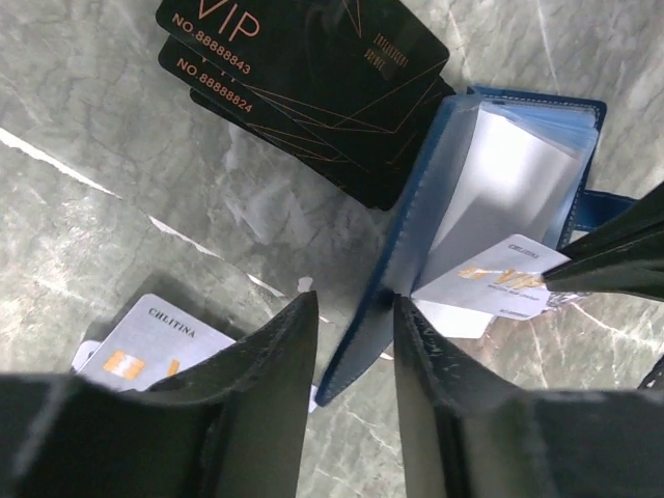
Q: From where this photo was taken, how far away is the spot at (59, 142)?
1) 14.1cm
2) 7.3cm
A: 1
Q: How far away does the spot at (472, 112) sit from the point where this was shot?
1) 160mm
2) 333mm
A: 1
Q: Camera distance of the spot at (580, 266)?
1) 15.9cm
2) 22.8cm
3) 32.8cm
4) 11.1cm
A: 1
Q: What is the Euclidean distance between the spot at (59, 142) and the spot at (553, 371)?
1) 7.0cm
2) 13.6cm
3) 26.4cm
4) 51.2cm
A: 3
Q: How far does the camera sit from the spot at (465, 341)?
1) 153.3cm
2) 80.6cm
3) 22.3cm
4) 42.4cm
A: 3
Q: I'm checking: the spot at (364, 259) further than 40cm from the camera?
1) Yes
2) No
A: 2
